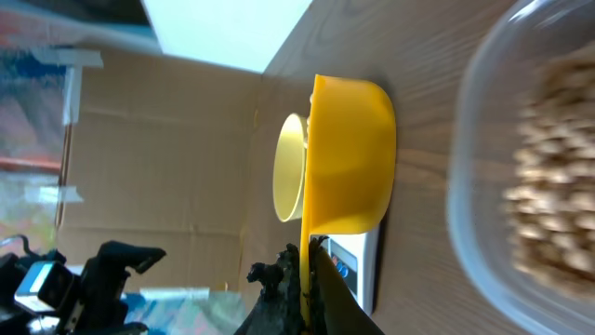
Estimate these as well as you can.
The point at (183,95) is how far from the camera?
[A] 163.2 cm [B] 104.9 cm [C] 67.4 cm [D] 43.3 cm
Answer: B
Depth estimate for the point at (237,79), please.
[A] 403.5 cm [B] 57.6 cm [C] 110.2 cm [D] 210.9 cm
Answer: C
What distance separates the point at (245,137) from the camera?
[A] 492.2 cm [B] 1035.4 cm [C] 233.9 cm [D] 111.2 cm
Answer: D
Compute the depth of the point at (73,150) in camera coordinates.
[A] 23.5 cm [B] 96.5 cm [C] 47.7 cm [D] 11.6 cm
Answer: B
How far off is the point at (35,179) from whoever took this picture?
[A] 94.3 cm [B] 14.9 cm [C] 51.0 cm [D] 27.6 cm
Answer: A
